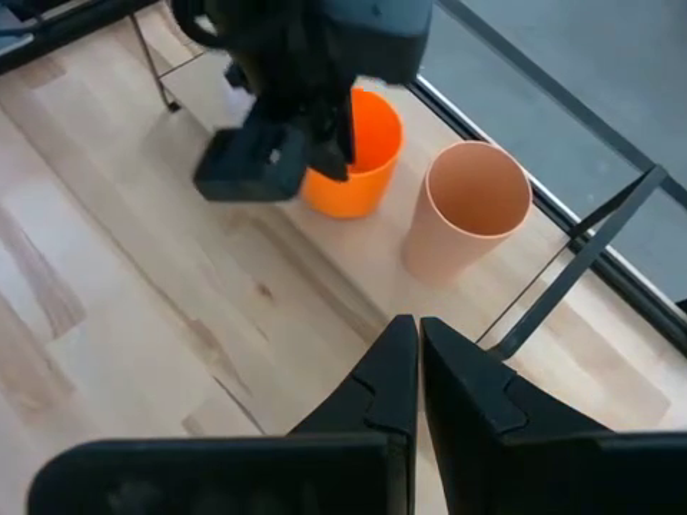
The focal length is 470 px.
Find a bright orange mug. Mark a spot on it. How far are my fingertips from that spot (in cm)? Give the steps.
Where the fingertips would meet: at (429, 334), depth ≈ 10.9 cm
Bright orange mug: at (347, 199), depth ≈ 39.7 cm
Forward = object depth - fingertip depth = 39.7 - 10.9 = 28.8 cm
Right of the fingertips ≈ -4.2 cm
Down from the fingertips ≈ -6.6 cm
Distance = √(forward² + right² + down²) = √(28.8² + (-4.2)² + (-6.6)²) = 29.8 cm
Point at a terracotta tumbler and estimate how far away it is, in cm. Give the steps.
Pixel: (474, 205)
Edge pixels: (425, 175), (491, 249)
Size in the image = √((491 - 425)² + (249 - 175)²) = 99 px
True size ≈ 7.2 cm
Depth = focal length × true size / size in the image = 470 × 7.2 / 99 = 34.2 cm
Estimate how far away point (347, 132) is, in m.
0.316
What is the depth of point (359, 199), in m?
0.401
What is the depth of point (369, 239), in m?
0.437
